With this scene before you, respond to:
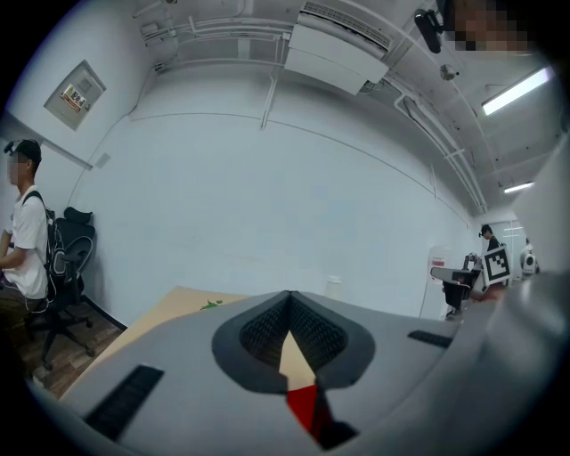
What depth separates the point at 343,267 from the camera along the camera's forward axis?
1.00 meters

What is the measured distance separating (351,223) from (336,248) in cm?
25.2

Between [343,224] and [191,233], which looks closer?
[191,233]

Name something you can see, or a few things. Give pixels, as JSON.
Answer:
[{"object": "white air conditioner", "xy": [343, 40]}]

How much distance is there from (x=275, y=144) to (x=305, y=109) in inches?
23.45

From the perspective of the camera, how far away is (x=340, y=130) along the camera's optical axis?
1155 millimetres

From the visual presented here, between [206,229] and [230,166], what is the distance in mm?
481

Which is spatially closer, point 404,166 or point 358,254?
point 358,254

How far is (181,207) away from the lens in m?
0.80

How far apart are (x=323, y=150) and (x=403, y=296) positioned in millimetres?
1763

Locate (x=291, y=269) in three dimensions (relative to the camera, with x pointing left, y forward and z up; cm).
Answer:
(-2.9, 91.5, -29.9)

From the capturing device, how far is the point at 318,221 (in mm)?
992

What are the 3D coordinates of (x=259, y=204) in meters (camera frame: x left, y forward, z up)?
(0.195, 0.916, 0.157)

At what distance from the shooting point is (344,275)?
994mm

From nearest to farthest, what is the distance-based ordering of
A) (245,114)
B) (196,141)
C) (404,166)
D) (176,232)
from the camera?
(176,232) → (196,141) → (245,114) → (404,166)

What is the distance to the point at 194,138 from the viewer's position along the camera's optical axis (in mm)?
857

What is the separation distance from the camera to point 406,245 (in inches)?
46.87

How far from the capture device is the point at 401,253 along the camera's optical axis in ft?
3.81
